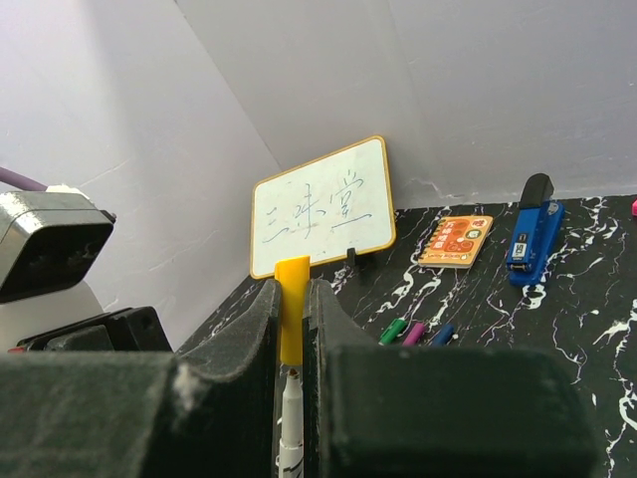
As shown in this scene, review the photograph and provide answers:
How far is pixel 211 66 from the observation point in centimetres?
80.6

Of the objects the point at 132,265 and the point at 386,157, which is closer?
the point at 386,157

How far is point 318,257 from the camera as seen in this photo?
0.672 metres

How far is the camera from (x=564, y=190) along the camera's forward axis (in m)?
0.534

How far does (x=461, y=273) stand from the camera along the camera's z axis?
0.514 m

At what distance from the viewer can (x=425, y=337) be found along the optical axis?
458 mm

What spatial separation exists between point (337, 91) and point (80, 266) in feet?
1.942

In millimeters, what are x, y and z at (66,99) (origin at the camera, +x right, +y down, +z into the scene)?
(-419, -238, 641)

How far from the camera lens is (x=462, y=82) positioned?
54.1 centimetres

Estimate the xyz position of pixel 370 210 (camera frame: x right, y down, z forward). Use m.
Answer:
(0.085, -0.053, 0.645)

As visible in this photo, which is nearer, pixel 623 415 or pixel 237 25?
pixel 623 415

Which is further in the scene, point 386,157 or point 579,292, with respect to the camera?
point 386,157

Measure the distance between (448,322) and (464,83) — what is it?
0.329 meters

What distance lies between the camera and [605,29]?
412 millimetres

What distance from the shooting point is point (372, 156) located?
0.677 meters

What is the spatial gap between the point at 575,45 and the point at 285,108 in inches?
19.75

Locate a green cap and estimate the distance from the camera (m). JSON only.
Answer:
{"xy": [393, 330], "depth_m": 0.481}

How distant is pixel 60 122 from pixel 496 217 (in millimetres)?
706
